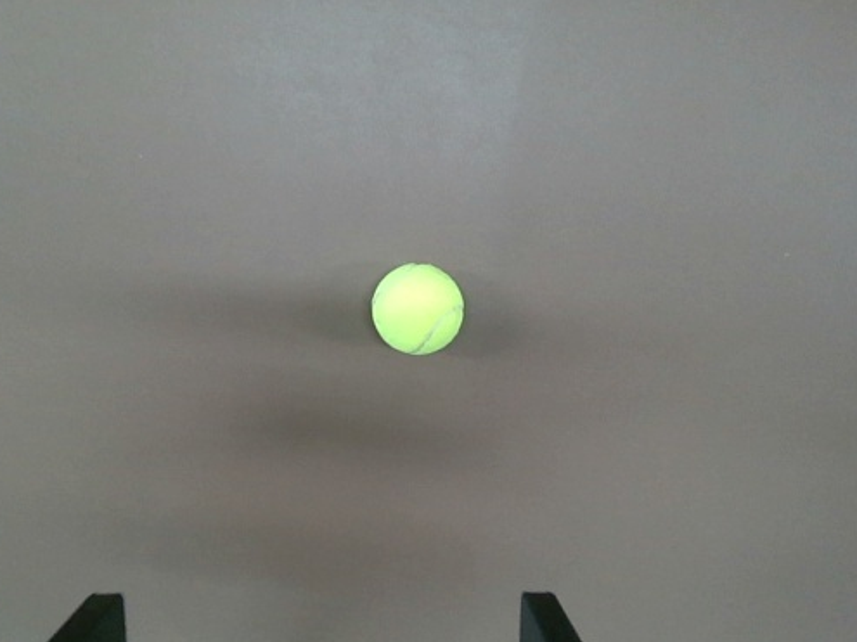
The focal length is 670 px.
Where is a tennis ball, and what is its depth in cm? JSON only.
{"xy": [418, 303], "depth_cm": 46.6}
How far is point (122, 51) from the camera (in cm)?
47.3
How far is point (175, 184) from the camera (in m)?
0.496
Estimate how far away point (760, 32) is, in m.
0.462
